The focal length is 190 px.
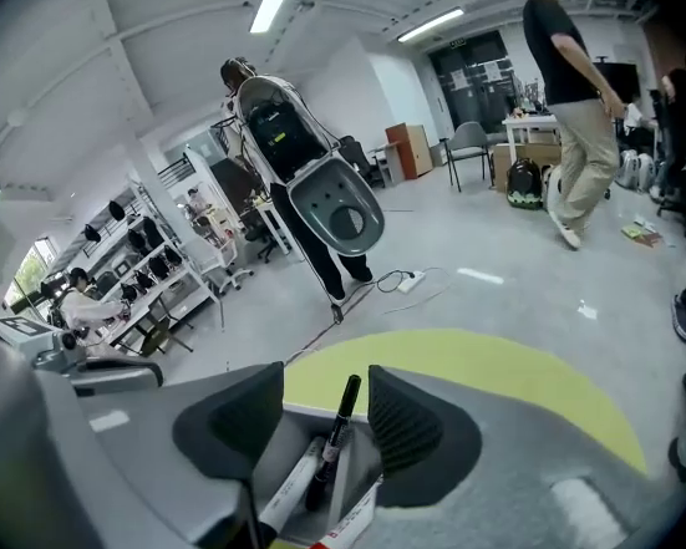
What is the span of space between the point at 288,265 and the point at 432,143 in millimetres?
3697

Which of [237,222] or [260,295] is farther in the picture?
[237,222]

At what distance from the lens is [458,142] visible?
162.3 centimetres

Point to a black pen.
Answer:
[335,442]

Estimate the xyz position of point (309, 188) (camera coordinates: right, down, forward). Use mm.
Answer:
(-146, -384, 788)

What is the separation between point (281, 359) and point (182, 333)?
1.784m

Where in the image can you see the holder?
(301, 426)

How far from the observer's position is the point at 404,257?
1433 mm

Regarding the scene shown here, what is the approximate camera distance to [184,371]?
1.256 metres

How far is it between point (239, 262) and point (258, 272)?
895 mm

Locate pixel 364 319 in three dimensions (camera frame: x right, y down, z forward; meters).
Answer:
(0.128, 0.267, 1.105)

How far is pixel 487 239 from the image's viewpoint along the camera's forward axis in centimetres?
121.1

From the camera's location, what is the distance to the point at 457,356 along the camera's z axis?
17.8 cm

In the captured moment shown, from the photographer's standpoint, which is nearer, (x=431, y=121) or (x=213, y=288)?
(x=213, y=288)

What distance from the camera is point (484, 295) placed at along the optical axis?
0.903 m

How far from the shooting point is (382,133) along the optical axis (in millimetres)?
2828

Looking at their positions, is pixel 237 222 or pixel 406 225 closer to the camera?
pixel 406 225

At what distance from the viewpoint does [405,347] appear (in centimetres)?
21.1

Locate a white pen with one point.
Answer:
[289,486]

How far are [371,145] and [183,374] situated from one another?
4.278 metres
